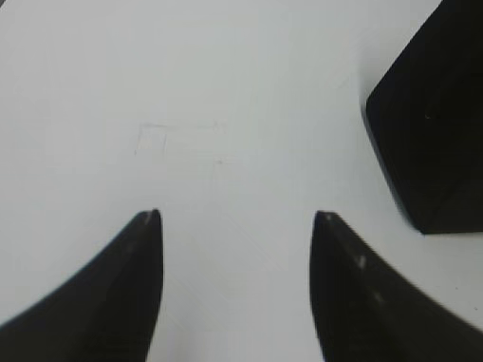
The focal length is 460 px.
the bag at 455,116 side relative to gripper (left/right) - right
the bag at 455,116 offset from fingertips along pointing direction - 21.3 cm
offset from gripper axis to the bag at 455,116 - right 15.6 cm, down 4.1 cm
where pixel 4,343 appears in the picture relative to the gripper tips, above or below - below
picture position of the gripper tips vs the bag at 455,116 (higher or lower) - lower
